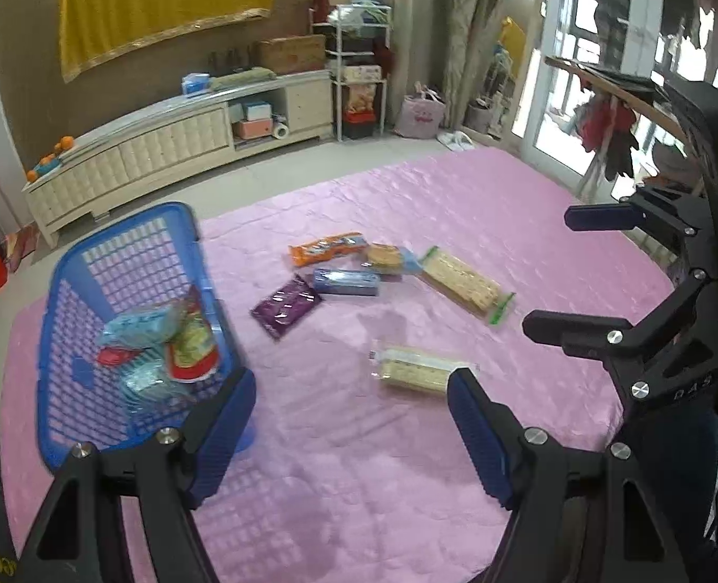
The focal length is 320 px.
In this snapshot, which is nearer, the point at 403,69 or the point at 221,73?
the point at 221,73

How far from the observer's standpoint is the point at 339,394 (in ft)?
1.00

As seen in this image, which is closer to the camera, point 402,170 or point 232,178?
point 402,170

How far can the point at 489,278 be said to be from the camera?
42.0 centimetres

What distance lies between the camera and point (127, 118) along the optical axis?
1.09 m

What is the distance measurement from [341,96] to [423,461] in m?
1.76

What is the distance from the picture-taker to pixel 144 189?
1.26m

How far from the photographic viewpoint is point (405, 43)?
1.42 metres

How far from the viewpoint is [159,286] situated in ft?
1.13

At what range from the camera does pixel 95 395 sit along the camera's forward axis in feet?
0.72

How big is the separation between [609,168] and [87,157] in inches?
80.43

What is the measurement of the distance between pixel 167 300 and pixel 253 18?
1694 mm

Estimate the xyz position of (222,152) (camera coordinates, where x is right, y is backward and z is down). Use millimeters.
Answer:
(-682, -1407, -698)

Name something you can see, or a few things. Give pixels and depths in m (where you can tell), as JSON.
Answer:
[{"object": "blue pack", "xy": [346, 283], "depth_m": 0.387}, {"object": "clear cracker pack", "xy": [421, 367]}, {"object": "sandwich-cracker pack", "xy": [387, 257], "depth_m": 0.397}, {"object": "blue plastic basket", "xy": [82, 269], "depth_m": 0.264}, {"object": "purple pack", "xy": [285, 307], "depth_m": 0.371}, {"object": "cream TV cabinet", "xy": [177, 143], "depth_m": 1.235}]

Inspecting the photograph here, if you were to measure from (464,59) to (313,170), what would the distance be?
1.26 meters

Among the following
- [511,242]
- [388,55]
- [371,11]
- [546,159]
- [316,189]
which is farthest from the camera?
[546,159]

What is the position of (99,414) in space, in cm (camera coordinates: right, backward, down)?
(-23.9, -20.9, 11.6)

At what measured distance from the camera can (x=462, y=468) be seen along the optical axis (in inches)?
10.05
